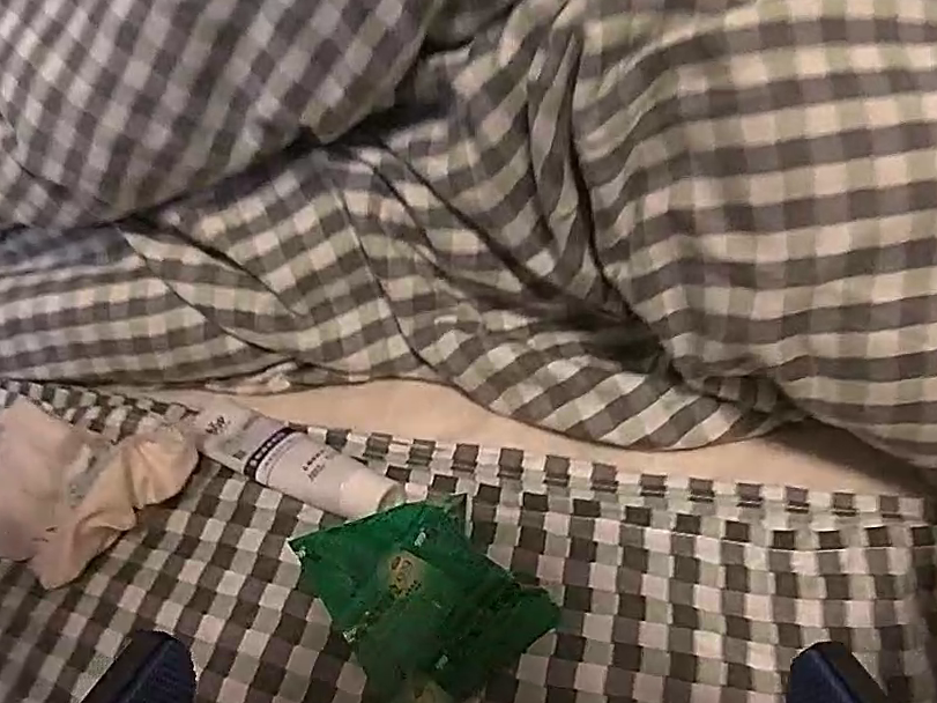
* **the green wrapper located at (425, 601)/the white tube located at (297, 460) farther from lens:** The white tube.
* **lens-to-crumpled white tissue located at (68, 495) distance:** 9 inches.
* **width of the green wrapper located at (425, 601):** 2 inches.
